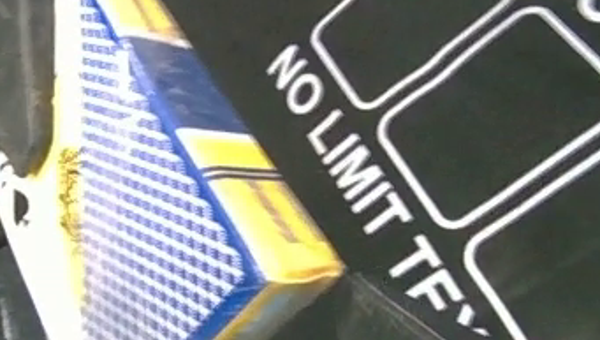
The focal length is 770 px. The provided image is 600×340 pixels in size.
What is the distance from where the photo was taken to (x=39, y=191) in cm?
16.8

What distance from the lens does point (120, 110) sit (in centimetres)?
14.6

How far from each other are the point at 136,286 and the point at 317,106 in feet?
0.976

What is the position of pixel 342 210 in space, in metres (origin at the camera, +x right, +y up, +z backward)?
(0.019, -0.021, -0.403)

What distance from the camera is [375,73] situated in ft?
1.370

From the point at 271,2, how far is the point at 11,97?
324 mm

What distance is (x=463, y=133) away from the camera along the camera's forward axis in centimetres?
38.0

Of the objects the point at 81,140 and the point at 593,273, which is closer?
the point at 81,140

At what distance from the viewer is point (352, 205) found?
401 millimetres

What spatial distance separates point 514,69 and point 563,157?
4.9 centimetres

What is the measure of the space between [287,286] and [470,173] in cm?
26.0

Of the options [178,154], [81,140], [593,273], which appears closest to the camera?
[178,154]

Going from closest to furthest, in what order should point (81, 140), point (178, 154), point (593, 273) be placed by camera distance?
1. point (178, 154)
2. point (81, 140)
3. point (593, 273)

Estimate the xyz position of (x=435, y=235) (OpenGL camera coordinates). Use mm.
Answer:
(60, -30, -372)

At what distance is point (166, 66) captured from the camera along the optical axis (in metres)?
0.147

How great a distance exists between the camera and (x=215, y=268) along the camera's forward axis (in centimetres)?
12.8

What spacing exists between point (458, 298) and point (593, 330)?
55mm

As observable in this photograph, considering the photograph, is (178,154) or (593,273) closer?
(178,154)

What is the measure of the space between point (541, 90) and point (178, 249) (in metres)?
0.269

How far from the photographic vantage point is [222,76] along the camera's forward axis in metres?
0.478

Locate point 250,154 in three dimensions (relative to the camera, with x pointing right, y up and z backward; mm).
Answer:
(-10, 3, -143)

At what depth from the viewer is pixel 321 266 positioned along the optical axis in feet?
0.431
